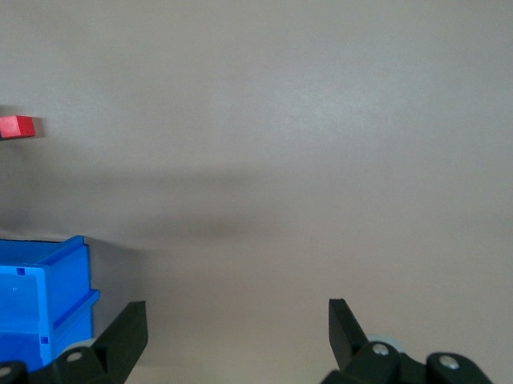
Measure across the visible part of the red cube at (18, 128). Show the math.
Physical span: about 3.9 cm
Opposite edges: (18, 115), (18, 138)
Span in pixels = 138 - 115 = 23 px
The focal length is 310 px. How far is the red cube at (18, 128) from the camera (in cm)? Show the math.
Depth = focal length * physical span / span in pixels = 310 * 3.9 / 23 = 52.6 cm
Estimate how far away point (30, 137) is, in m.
0.582
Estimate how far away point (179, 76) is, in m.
0.548
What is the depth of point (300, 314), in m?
0.625
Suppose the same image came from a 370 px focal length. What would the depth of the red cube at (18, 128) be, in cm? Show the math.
Depth = focal length * physical span / span in pixels = 370 * 3.9 / 23 = 62.7 cm
